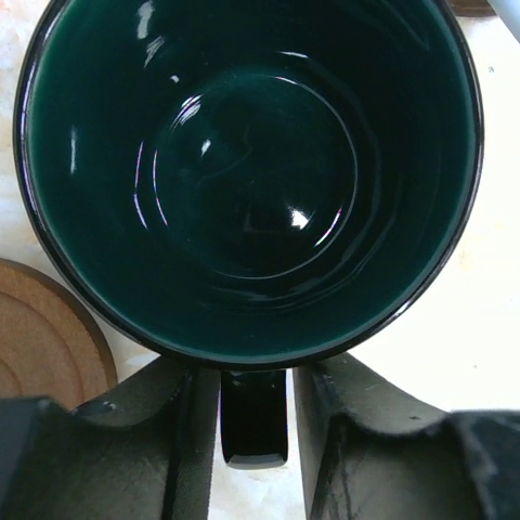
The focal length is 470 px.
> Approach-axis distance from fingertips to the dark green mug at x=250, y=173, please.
about 2.9 cm
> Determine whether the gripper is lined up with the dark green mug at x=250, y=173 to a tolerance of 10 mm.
no
